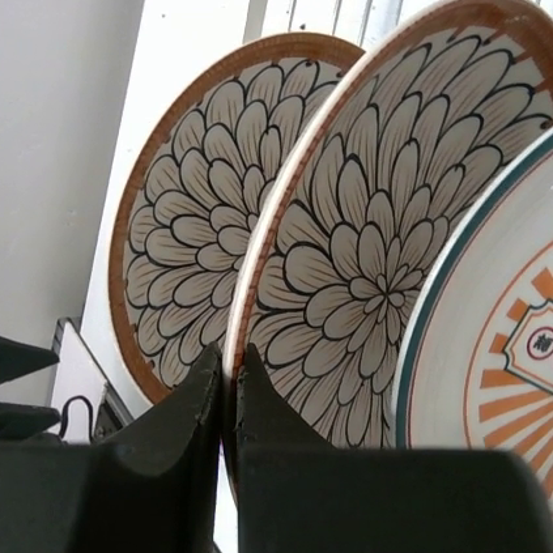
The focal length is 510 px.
tcp to the white-backed round plate at (x=537, y=345) along the approach axis, how far
Measure in inches.
0.4 inches.

If the gripper were to line up with the white-backed round plate at (x=537, y=345), would it shift left or right?
Right.

